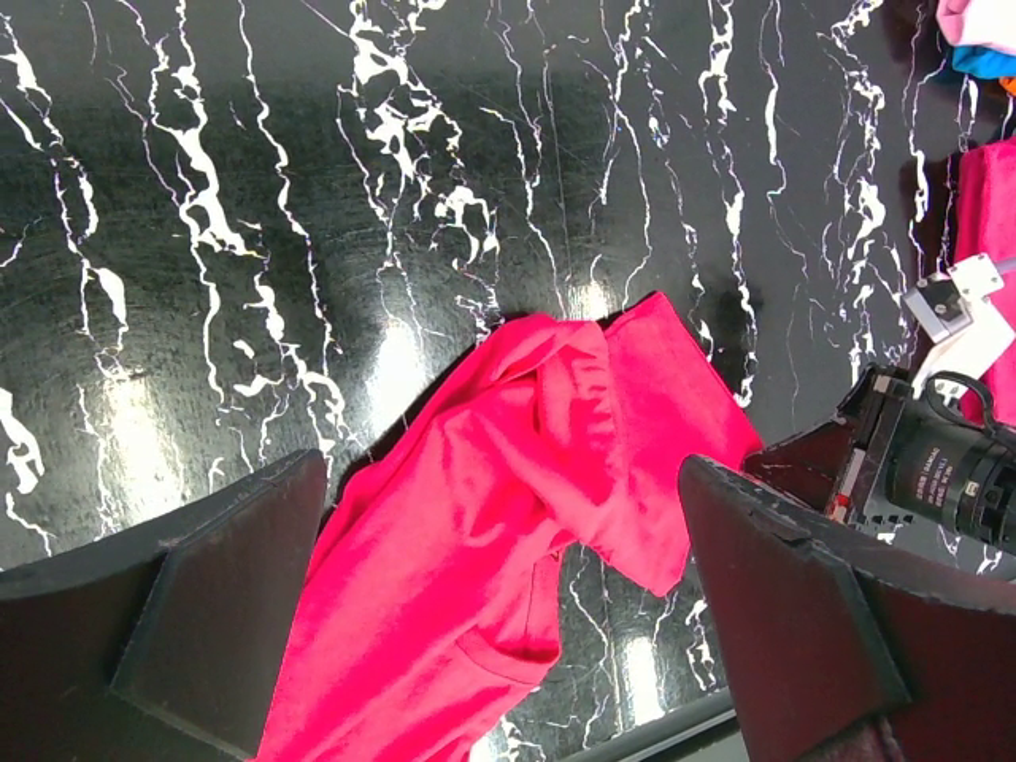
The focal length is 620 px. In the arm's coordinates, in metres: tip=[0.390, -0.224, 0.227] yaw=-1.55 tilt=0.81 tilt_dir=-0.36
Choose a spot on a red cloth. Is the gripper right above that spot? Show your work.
Red cloth: pixel (556, 437)
Where the gripper would land: (365, 373)
Gap right in the picture ≈ 0.104 m
Gap up in the picture ≈ -0.037 m
Picture right, in the arm's axes = (cos(yaw), sin(yaw)) = (cos(-1.55), sin(-1.55)) = (0.021, -1.000)
Picture up, in the arm's axes = (-sin(yaw), cos(yaw)) = (1.000, 0.021)
Move = gap right · picture right + gap up · picture up = 0.104 · (0.021, -1.000) + (-0.037) · (1.000, 0.021) = (-0.035, -0.105) m
Target = tip + move = (0.390, -0.224) + (-0.035, -0.105) = (0.355, -0.329) m
Length of the move = √((-0.035)² + (-0.105)²) = 0.111 m
Lined up (within 0.02 m)? 0.111 ≥ 0.02, so no
